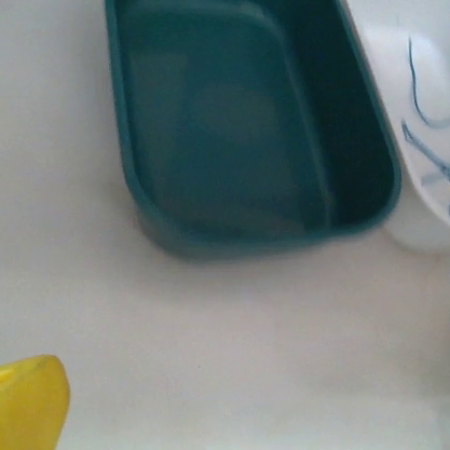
Report the horizontal and vertical correction that brings the gripper in line with the white tray located at <386, 14>. Use mm. Reply in plain English.

The planar move that aligns the end effector with the white tray located at <386, 14> is 116 mm right and 73 mm up.

Determine if the end effector, advanced 200 mm along its pointing direction, would still be short of the white tray located at <386, 14>.

yes

